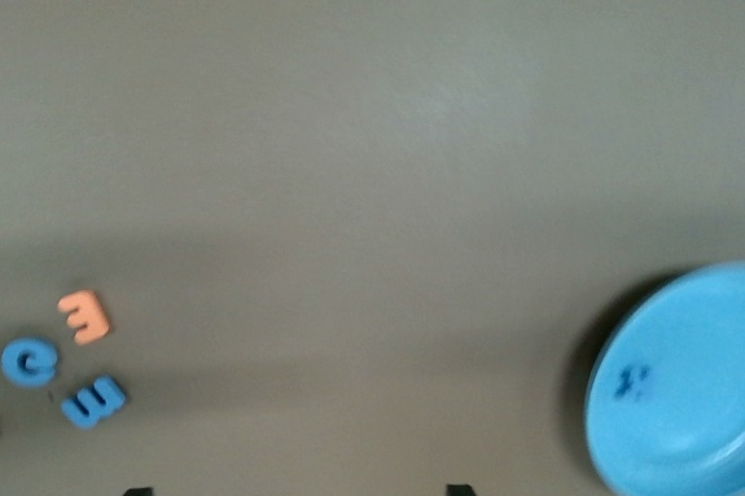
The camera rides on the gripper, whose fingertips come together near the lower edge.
What's the along-axis gap between the gripper tips and the blue plate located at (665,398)?
A: 0.510 metres
B: 0.339 metres
C: 0.225 metres
D: 0.768 metres
Answer: C
Should the hand be moved left or right to match up with the blue plate?
A: right
B: left
Answer: A
